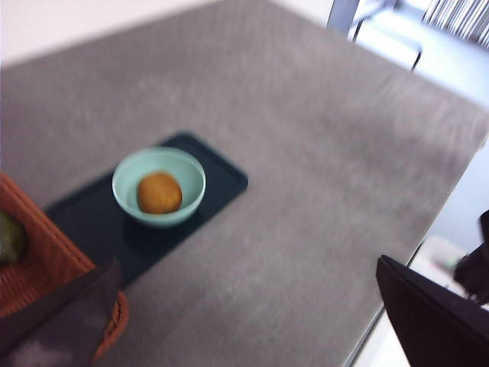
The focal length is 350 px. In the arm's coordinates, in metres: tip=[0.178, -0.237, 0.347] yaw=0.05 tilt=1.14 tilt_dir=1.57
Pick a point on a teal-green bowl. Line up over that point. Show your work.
Teal-green bowl: at (172, 160)
Where the gripper would land: below the picture
Offset right in the picture ≈ -0.090 m
Offset up in the picture ≈ 0.322 m
Picture right, in the arm's axes = (cos(yaw), sin(yaw)) = (cos(0.05), sin(0.05)) = (0.999, 0.050)
Picture up, in the arm's axes = (-sin(yaw), cos(yaw)) = (-0.050, 0.999)
Move = offset right * picture right + offset up * picture up = -0.090 * (0.999, 0.050) + 0.322 * (-0.050, 0.999) = (-0.106, 0.317) m
Goal = tip + move = (0.178, -0.237) + (-0.106, 0.317) = (0.072, 0.080) m
Length of the move = sqrt((-0.106)^2 + 0.317^2) = 0.334 m
Lined up before the move (within 0.02 m)? 0.334 >= 0.02, so no
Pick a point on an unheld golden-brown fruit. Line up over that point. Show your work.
Unheld golden-brown fruit: at (158, 190)
Where the gripper would land: below the picture
Offset right in the picture ≈ -0.098 m
Offset up in the picture ≈ 0.256 m
Picture right, in the arm's axes = (cos(yaw), sin(yaw)) = (cos(0.05), sin(0.05)) = (0.999, 0.050)
Picture up, in the arm's axes = (-sin(yaw), cos(yaw)) = (-0.050, 0.999)
Move = offset right * picture right + offset up * picture up = -0.098 * (0.999, 0.050) + 0.256 * (-0.050, 0.999) = (-0.111, 0.251) m
Goal = tip + move = (0.178, -0.237) + (-0.111, 0.251) = (0.067, 0.014) m
Length of the move = sqrt((-0.111)^2 + 0.251^2) = 0.274 m
Lined up before the move (within 0.02 m)? 0.274 >= 0.02, so no
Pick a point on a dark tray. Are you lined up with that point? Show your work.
Dark tray: at (90, 217)
Where the gripper would land: below the picture
Offset right in the picture ≈ -0.191 m
Offset up in the picture ≈ 0.240 m
Picture right, in the arm's axes = (cos(yaw), sin(yaw)) = (cos(0.05), sin(0.05)) = (0.999, 0.050)
Picture up, in the arm's axes = (-sin(yaw), cos(yaw)) = (-0.050, 0.999)
Move = offset right * picture right + offset up * picture up = -0.191 * (0.999, 0.050) + 0.240 * (-0.050, 0.999) = (-0.203, 0.230) m
Goal = tip + move = (0.178, -0.237) + (-0.203, 0.230) = (-0.025, -0.007) m
Length of the move = sqrt((-0.203)^2 + 0.230^2) = 0.307 m
Lined up (within 0.02 m)? 0.307 >= 0.02, so no
